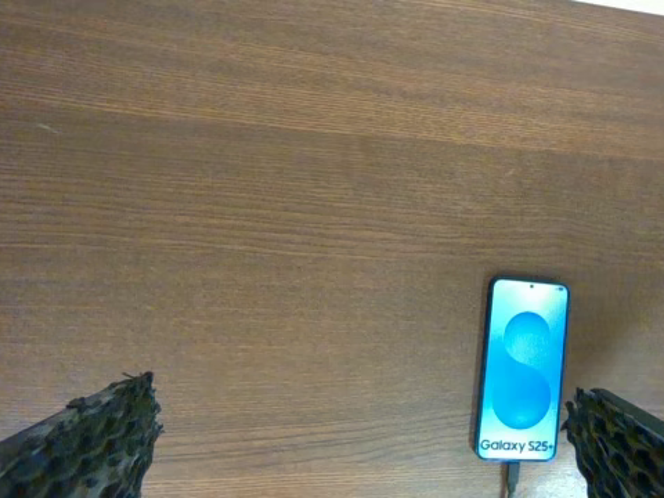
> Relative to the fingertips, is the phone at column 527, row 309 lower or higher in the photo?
higher
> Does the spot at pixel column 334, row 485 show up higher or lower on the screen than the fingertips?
lower
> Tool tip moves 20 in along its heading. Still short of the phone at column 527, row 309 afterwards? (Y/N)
N
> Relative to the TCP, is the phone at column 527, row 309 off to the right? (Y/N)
Y
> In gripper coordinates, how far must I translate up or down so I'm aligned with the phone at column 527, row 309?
5.9 in down
